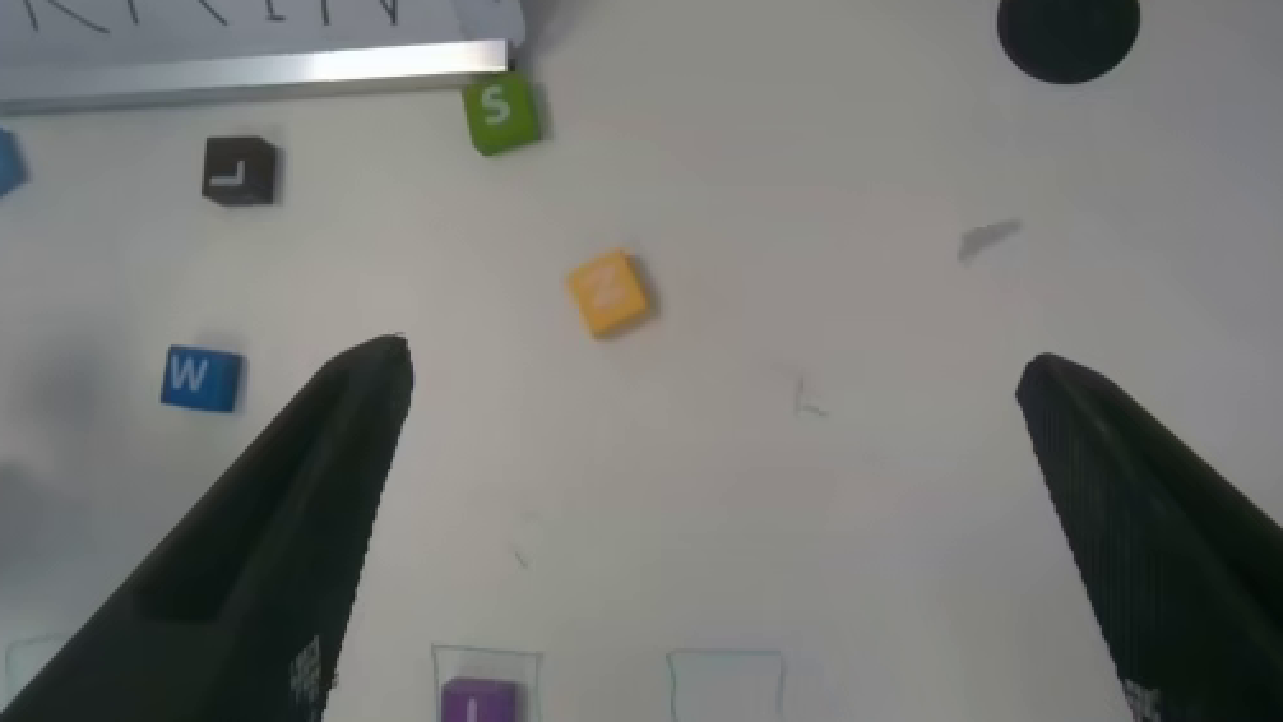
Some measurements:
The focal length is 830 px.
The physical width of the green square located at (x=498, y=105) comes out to 3.2 centimetres.
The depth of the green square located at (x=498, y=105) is 38.0 centimetres.
